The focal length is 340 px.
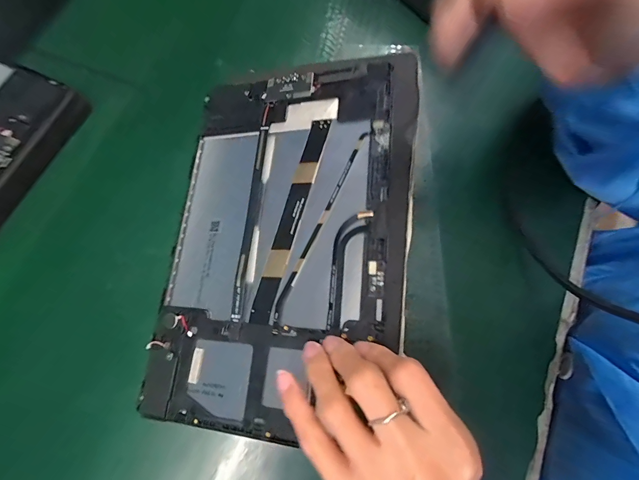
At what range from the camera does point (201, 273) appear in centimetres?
22.7

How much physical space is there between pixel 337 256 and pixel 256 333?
0.219ft

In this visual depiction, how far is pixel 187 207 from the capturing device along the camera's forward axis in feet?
0.818

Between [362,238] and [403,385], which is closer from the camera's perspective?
[403,385]

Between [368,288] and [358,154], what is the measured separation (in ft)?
0.290

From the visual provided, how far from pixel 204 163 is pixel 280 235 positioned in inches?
3.61

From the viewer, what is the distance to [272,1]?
0.322 m

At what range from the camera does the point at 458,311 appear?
25.4 cm

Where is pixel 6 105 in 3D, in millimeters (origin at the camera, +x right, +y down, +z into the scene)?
(-240, -103, 258)

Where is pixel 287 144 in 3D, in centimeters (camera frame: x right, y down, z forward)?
(-2.3, -6.8, 24.1)

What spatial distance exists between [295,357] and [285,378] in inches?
0.94

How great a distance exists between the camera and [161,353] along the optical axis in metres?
0.213

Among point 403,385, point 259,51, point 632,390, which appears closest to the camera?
point 403,385

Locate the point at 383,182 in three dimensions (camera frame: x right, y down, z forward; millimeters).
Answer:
(40, -36, 208)

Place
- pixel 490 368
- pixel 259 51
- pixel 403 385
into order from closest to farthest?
pixel 403 385 < pixel 490 368 < pixel 259 51

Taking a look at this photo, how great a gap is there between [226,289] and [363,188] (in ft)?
0.357

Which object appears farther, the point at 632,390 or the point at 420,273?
the point at 420,273

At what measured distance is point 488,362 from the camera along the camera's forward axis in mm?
244

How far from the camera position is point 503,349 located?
244 millimetres

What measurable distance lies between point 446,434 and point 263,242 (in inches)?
5.69

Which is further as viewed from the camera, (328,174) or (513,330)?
(513,330)

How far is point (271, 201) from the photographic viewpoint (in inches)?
9.10

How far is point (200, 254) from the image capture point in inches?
9.16
